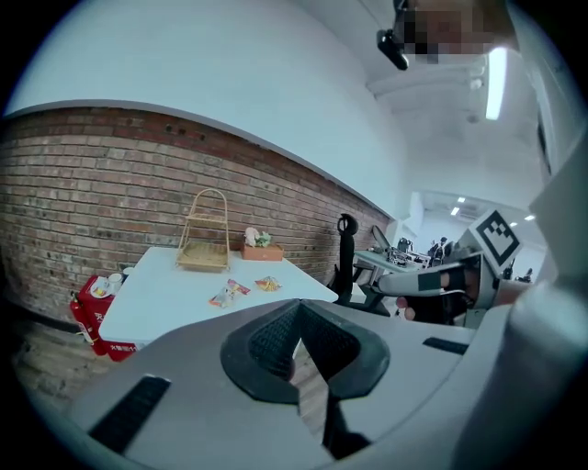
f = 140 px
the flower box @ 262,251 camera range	31 inches
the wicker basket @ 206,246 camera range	26 inches
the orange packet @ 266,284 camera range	19 inches
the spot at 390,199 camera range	73 inches
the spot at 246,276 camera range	22 inches
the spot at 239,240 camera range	33 inches
